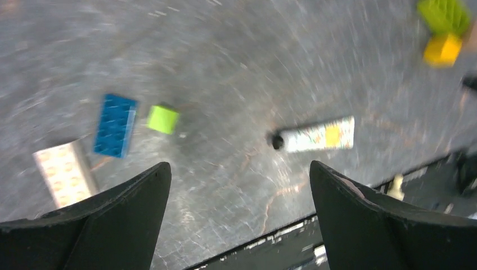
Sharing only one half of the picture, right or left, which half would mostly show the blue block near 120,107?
left
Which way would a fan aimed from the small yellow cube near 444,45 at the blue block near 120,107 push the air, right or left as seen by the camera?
left
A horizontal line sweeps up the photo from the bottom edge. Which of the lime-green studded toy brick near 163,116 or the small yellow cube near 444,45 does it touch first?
the lime-green studded toy brick
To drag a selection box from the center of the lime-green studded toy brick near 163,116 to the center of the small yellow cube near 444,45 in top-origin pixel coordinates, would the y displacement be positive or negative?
negative
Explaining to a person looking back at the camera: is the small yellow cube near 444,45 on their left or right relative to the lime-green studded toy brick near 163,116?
left
